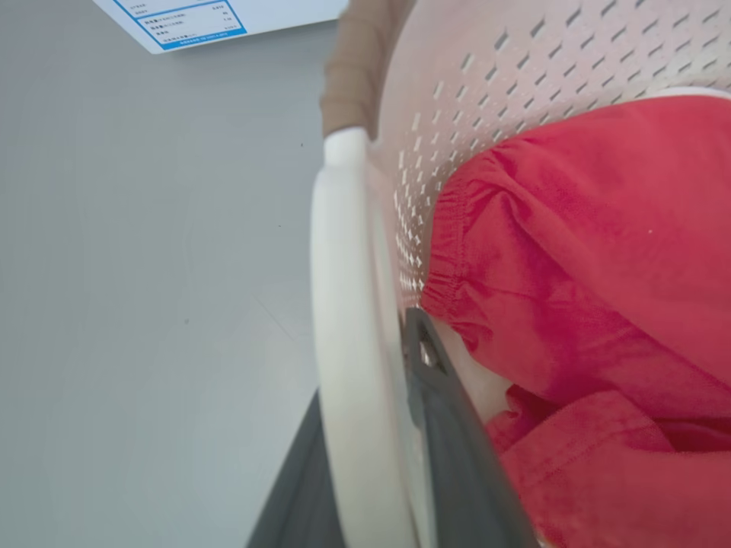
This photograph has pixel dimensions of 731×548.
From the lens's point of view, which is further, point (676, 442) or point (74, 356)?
point (74, 356)

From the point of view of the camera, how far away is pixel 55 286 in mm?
242

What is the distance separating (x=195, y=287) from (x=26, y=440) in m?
0.150

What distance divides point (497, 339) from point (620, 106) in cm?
11.5

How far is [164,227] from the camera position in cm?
23.3

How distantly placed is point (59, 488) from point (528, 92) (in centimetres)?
34.3

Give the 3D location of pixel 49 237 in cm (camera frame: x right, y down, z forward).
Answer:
(-19.9, -2.3, 24.4)

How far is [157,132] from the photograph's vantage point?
0.236 metres

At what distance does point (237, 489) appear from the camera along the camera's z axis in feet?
0.735

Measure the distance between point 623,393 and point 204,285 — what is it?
220 mm

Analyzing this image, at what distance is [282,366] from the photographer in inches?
8.72

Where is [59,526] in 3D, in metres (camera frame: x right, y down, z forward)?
(-0.192, 0.158, 0.240)

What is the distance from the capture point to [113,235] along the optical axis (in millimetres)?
237

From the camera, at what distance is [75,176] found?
242 millimetres

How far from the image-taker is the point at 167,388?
0.751 feet

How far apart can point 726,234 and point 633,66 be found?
0.078 meters

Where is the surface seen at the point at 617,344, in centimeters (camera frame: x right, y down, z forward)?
(10.2, 2.9, 14.4)

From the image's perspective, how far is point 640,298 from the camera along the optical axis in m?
0.137

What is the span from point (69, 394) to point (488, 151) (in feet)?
0.915

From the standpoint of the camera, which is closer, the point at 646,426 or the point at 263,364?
the point at 646,426

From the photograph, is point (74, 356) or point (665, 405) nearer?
point (665, 405)
